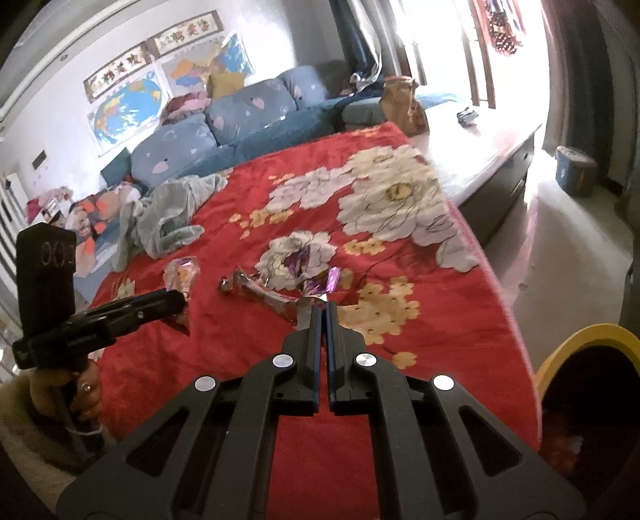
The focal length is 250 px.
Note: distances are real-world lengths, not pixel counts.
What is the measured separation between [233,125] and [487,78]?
2.534m

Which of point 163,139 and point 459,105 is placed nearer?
point 459,105

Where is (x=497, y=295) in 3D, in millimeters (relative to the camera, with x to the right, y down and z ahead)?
(153, 36, 172)

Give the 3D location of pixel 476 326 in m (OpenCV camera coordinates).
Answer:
(0.123, 0.057, 0.160)

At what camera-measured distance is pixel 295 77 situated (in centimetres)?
232.5

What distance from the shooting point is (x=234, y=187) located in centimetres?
57.3

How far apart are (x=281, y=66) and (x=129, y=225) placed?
2997 millimetres

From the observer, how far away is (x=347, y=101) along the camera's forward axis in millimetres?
1886

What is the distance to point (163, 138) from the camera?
196.8cm

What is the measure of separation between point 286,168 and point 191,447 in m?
0.575

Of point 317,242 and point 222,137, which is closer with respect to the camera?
point 317,242

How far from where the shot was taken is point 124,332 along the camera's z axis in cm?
12.6

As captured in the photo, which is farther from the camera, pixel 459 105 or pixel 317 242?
pixel 459 105

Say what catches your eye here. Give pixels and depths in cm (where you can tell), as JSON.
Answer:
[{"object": "paper bag", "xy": [400, 104], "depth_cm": 83.1}, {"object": "yellow-rimmed bin", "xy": [579, 340]}, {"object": "grey-green cloth", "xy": [168, 211], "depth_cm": 47.5}, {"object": "blue sofa", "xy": [248, 112], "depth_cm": 222.0}, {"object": "small blue tub", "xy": [576, 170]}, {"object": "red wrapper", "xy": [279, 303]}]

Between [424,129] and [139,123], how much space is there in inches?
112.72

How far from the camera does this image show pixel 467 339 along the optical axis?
15.6cm

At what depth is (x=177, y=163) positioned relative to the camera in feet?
6.726

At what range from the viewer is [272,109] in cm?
231.8
